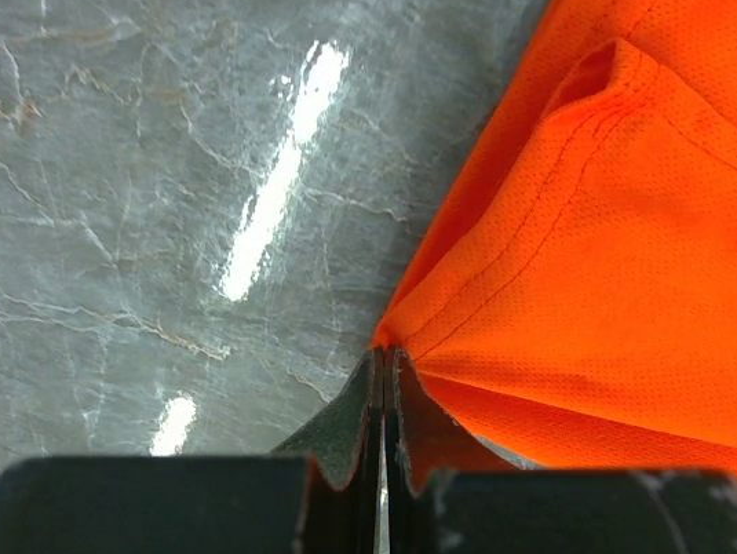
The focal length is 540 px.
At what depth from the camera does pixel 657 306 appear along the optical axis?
5.47 inches

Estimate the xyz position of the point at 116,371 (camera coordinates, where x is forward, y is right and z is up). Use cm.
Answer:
(16.6, -7.7, -2.9)

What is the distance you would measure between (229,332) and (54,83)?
77mm

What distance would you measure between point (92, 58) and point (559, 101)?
112mm

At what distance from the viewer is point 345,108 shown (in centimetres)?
13.3

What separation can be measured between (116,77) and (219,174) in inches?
1.29

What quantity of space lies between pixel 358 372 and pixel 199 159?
69 mm

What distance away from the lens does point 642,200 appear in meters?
0.13

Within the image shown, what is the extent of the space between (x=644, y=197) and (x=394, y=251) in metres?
0.06

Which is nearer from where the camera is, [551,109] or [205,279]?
[551,109]

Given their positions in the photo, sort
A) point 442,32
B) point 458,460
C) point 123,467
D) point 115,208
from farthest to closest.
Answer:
point 115,208 → point 442,32 → point 458,460 → point 123,467

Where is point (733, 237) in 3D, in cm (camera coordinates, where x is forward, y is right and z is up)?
(13.2, 9.3, 1.0)

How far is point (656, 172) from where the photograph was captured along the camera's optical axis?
0.425ft

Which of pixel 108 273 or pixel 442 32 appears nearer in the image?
pixel 442 32

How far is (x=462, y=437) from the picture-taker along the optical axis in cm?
8.5

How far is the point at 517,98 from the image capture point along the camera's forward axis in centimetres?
12.8

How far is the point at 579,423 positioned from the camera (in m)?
0.15

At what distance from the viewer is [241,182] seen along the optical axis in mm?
142

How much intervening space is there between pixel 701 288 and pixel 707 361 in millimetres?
22

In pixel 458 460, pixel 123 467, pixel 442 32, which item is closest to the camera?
pixel 123 467

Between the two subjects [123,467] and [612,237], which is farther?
[612,237]

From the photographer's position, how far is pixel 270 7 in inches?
4.98

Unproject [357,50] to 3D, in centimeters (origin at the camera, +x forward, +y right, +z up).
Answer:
(12.8, -0.3, 5.3)
